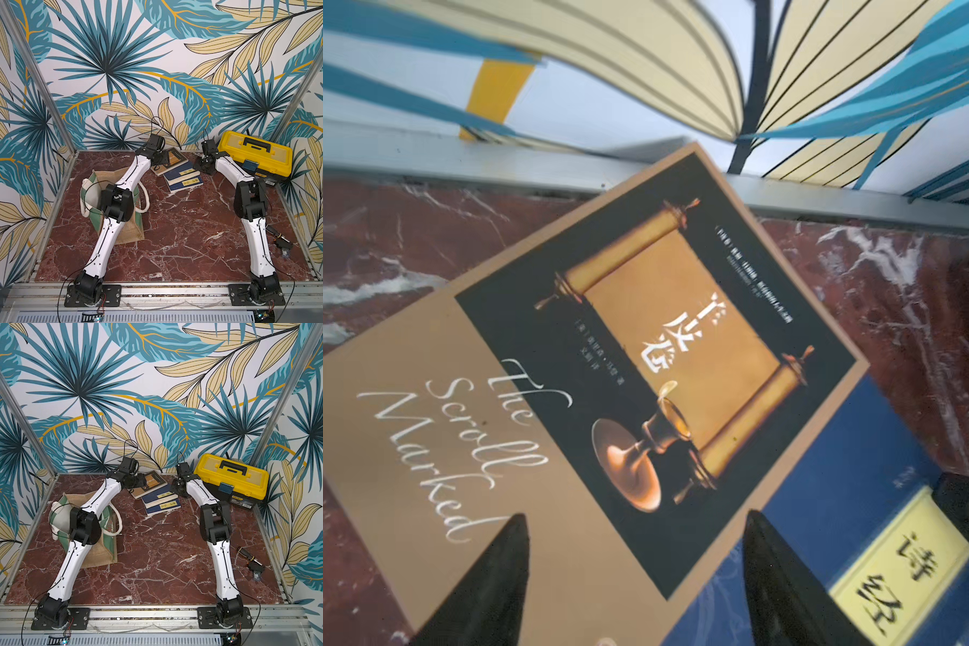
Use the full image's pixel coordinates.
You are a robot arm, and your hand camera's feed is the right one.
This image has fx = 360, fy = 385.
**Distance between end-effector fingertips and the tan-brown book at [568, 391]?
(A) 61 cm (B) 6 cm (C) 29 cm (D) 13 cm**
(B) 6 cm

